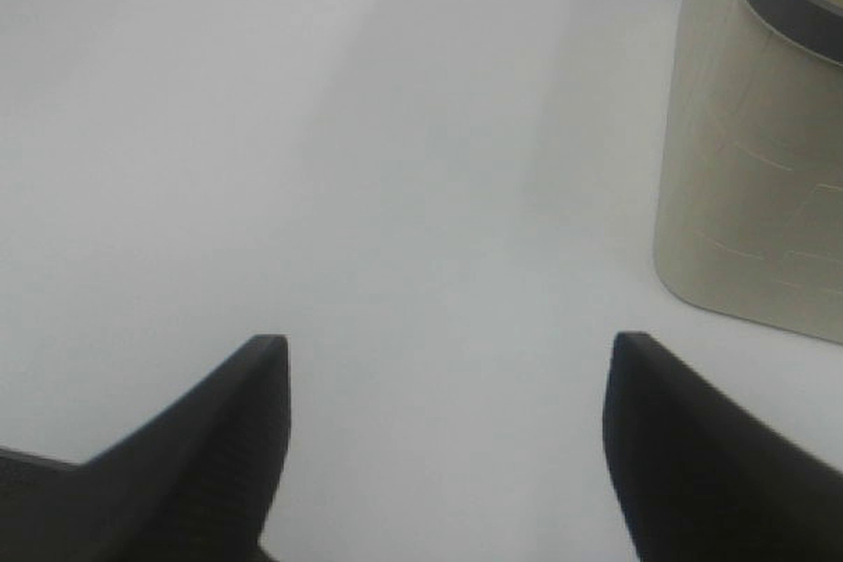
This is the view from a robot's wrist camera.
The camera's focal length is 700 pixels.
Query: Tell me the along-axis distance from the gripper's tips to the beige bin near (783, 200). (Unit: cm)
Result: 19.4
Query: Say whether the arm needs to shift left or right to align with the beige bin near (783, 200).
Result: right
